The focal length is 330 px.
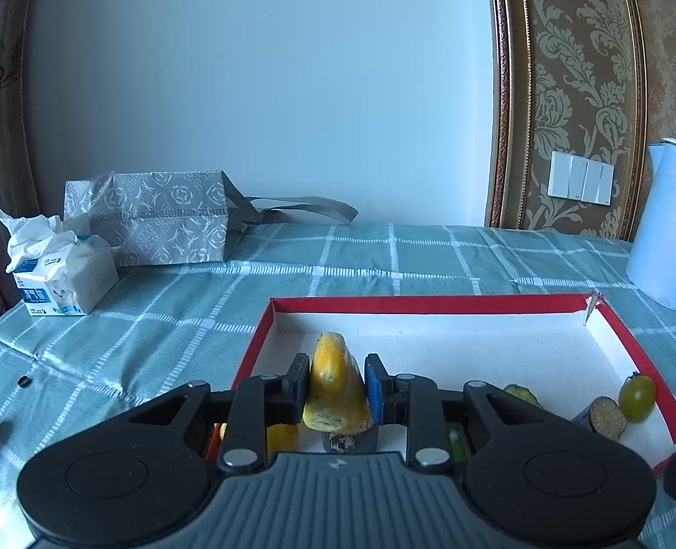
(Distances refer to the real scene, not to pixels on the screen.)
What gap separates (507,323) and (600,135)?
54.2 cm

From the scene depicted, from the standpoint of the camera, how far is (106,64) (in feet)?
1.77

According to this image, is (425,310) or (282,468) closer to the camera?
(282,468)

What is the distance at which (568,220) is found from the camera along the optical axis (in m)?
0.55

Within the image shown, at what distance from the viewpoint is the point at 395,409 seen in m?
0.09

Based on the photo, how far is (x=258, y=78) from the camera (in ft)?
1.85

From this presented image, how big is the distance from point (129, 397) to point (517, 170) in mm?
652

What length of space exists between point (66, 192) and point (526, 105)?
785 mm

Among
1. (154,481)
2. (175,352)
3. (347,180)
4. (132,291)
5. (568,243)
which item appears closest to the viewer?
(154,481)

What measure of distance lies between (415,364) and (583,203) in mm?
580

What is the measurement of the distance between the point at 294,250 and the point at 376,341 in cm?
21.1

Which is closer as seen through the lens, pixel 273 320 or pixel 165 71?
pixel 273 320

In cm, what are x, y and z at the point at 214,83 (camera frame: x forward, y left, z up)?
(57.3, 26.1, 40.6)

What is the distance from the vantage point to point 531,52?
1.354 feet

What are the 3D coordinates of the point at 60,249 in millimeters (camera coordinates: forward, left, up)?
(287, 332, 33)

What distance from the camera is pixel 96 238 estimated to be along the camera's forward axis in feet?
1.10

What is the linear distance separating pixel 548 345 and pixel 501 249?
0.722 ft

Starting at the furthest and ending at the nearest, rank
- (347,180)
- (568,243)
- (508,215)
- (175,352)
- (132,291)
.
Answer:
(347,180), (508,215), (568,243), (132,291), (175,352)

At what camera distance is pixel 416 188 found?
63.6 centimetres

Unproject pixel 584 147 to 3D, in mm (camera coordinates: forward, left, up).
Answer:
(478, -491, 258)

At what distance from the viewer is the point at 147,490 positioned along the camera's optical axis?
0.04 meters

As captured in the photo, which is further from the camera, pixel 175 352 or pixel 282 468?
pixel 175 352

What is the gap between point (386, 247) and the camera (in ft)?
1.45
